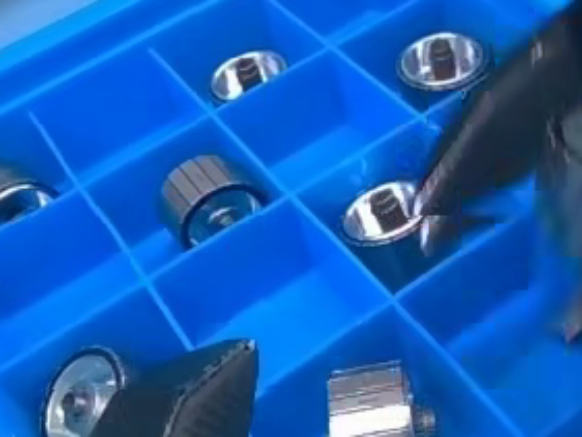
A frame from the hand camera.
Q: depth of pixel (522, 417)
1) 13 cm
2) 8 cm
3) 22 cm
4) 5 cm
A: 3
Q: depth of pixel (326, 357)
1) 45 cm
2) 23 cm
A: 2
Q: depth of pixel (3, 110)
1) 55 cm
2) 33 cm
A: 2
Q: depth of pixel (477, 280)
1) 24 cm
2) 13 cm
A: 1
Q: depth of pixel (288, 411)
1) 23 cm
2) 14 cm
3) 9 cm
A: 1
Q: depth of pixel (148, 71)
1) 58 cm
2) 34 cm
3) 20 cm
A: 2
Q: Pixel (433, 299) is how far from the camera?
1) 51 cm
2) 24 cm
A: 2
